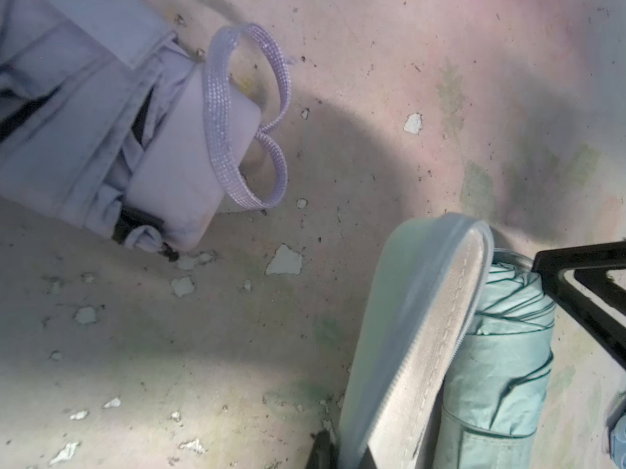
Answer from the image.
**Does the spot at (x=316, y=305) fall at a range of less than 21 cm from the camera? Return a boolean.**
True

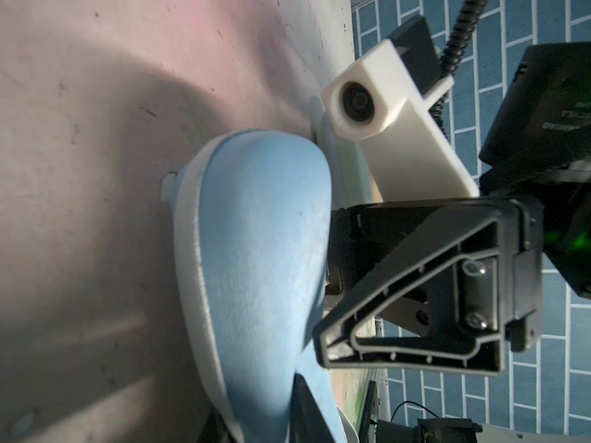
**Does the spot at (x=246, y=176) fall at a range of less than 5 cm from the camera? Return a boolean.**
False

